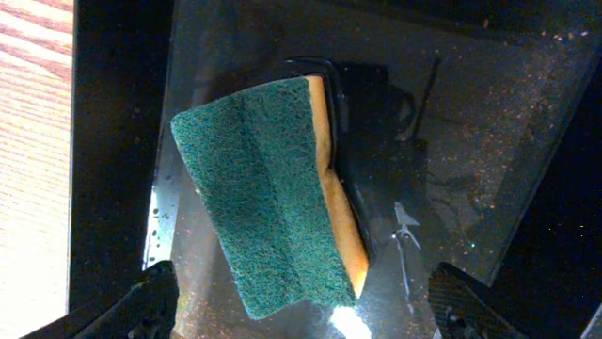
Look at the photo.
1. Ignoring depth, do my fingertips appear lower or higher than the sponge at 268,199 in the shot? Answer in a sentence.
The fingertips are lower in the shot.
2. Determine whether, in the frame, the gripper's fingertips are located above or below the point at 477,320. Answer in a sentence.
The gripper's fingertips appear above the point at 477,320 in the frame.
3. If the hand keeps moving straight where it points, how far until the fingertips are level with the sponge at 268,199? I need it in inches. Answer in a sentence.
Looking down the gripper's axis, the fingertips are behind the sponge at 268,199 by 1.0 in.
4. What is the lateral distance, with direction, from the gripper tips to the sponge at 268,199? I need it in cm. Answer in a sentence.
Lining my fingers up with the sponge at 268,199 takes a sideways move of 1.2 cm to the left.
